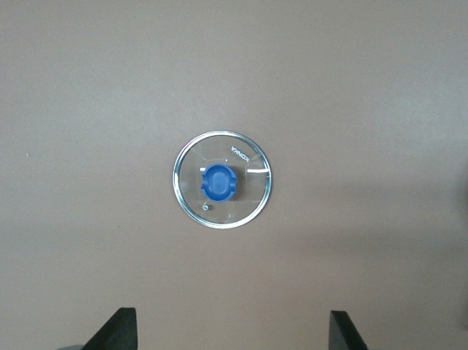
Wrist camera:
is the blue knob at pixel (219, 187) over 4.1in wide No
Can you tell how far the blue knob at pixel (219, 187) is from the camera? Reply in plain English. Roughly 20.8in.
